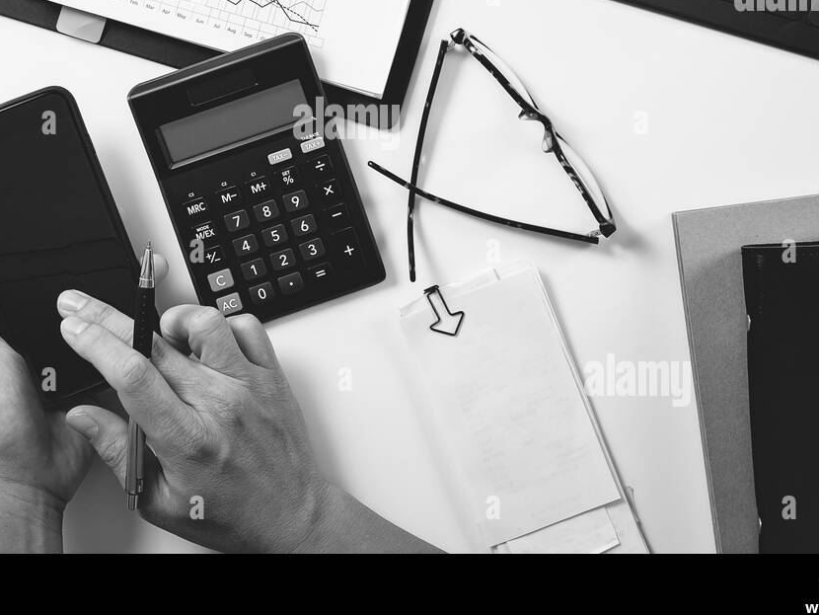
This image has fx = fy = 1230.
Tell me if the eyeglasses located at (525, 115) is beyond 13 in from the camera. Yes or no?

Yes

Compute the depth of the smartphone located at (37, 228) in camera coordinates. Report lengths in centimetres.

60.7 cm

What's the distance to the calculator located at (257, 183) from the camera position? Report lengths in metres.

0.615 m

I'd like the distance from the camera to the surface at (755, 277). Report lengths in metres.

0.599 m

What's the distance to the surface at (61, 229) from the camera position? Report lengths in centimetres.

60.7 cm

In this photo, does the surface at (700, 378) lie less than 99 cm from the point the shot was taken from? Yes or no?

Yes

